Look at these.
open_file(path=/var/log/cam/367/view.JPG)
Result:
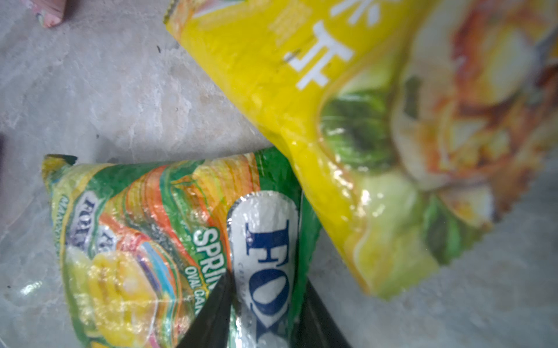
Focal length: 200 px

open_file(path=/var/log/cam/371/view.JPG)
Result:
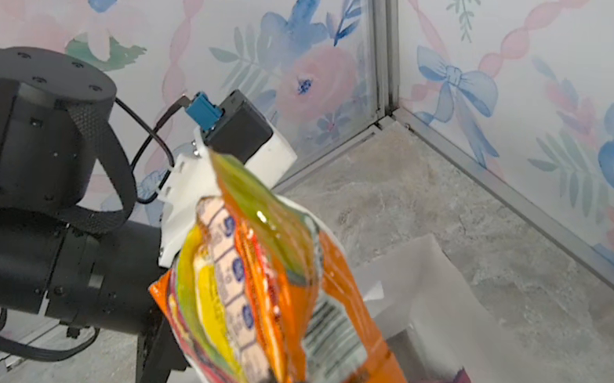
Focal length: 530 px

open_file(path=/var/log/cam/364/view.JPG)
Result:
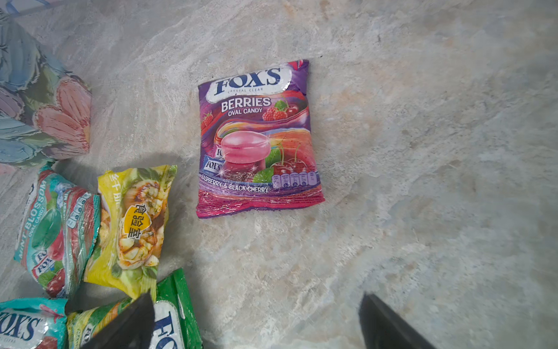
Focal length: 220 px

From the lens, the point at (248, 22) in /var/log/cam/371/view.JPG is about 0.646 m away.
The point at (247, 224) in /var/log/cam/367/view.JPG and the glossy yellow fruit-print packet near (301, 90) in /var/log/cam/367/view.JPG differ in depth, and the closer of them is the glossy yellow fruit-print packet near (301, 90) in /var/log/cam/367/view.JPG.
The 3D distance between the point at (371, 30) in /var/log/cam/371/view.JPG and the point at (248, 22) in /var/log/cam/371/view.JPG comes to 0.219 m.
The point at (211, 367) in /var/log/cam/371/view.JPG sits 0.112 m from the camera.
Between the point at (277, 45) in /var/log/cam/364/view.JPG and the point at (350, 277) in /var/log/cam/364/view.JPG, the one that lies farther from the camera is the point at (277, 45) in /var/log/cam/364/view.JPG.
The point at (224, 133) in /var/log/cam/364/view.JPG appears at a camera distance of 0.219 m.
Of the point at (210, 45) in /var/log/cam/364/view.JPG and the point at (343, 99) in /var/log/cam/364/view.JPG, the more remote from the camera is the point at (210, 45) in /var/log/cam/364/view.JPG.
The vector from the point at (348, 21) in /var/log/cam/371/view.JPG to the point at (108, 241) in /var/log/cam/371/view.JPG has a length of 0.552 m.
